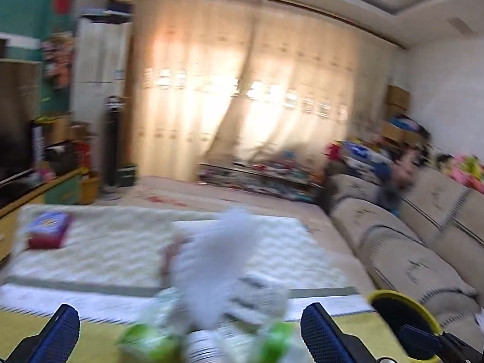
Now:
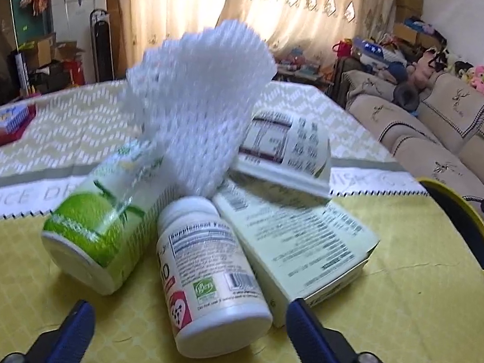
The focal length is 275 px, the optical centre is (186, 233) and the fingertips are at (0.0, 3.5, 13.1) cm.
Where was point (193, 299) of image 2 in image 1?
out of view
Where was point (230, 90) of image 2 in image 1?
[230, 263]
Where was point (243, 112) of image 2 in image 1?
[237, 273]
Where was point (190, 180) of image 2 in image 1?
[203, 320]
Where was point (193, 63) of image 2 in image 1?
[211, 250]
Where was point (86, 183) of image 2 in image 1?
[144, 316]
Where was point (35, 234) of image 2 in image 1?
[97, 336]
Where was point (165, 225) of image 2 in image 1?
[187, 344]
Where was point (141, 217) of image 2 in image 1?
[175, 339]
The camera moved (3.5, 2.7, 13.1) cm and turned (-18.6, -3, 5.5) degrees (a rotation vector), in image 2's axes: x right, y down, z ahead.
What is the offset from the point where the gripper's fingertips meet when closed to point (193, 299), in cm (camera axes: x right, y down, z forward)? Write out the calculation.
Same point in image 1: out of view, so can't triangulate
Estimated depth ≈ 11.5 cm
Right of the camera = (x - centre x) × depth / focal length = (193 - 186) × 11.5 / 275 = 0.3 cm
Down from the camera = (y - centre y) × depth / focal length = (299 - 233) × 11.5 / 275 = 2.8 cm
Offset = (right, down, depth) - fingertips = (0.3, 2.8, 11.5) - (0.0, 3.5, 13.1) = (0.3, -0.7, -1.6) cm
Would the fingertips close on that exact spot? maybe
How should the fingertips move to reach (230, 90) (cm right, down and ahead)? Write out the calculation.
Same point in image 1: (230, 263)
Lens distortion: too large to triangulate
Estimated depth ≈ 16.9 cm
Right of the camera ≈ 3.0 cm
Down from the camera ≈ -9.8 cm
Offset = (right, down, depth) - fingertips = (3.0, -9.8, 16.9) - (0.0, 3.5, 13.1) = (3.0, -13.3, 3.8) cm
Would the fingertips close on that exact spot? no
